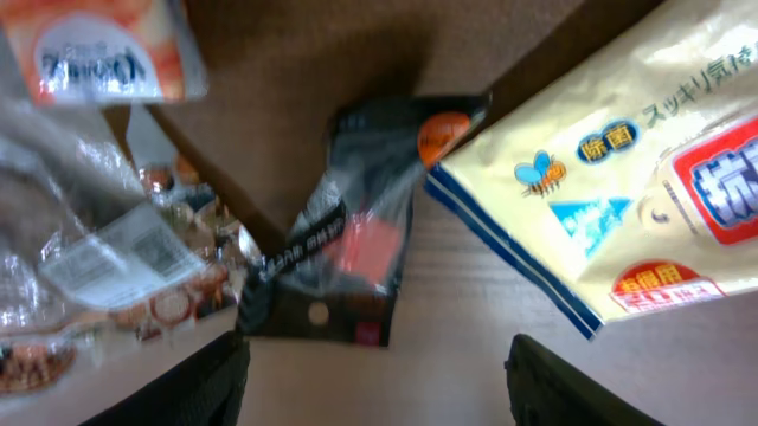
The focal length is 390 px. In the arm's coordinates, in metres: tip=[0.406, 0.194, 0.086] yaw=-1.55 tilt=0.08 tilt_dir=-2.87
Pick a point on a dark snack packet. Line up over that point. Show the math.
Dark snack packet: at (344, 256)
Spot straight below the gripper: (373, 234)
Error right in the picture: about -0.011 m
Error up in the picture: about -0.011 m
Picture right, in the arm's axes = (cos(yaw), sin(yaw)) = (cos(-1.55), sin(-1.55)) = (0.021, -1.000)
Picture up, in the arm's axes = (-sin(yaw), cos(yaw)) = (1.000, 0.021)
Move = error right * picture right + error up * picture up = -0.011 * (0.021, -1.000) + (-0.011) * (1.000, 0.021) = (-0.011, 0.011) m
Goal = tip + move = (0.406, 0.194) + (-0.011, 0.011) = (0.395, 0.205) m
Distance to move = sqrt((-0.011)^2 + 0.011^2) = 0.016 m
Lined up already (within 0.02 m)? 0.016 < 0.02, so yes
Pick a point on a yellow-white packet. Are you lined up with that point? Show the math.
Yellow-white packet: at (616, 178)
Spot straight below the gripper: (373, 234)
Error right in the picture: about 0.093 m
Error up in the picture: about 0.017 m
Picture right, in the arm's axes = (cos(yaw), sin(yaw)) = (cos(-1.55), sin(-1.55)) = (0.021, -1.000)
Picture up, in the arm's axes = (-sin(yaw), cos(yaw)) = (1.000, 0.021)
Move = error right * picture right + error up * picture up = 0.093 * (0.021, -1.000) + 0.017 * (1.000, 0.021) = (0.019, -0.093) m
Goal = tip + move = (0.406, 0.194) + (0.019, -0.093) = (0.425, 0.101) m
Distance to move = sqrt(0.019^2 + (-0.093)^2) = 0.095 m
Lined up (within 0.02 m)? 0.095 >= 0.02, so no
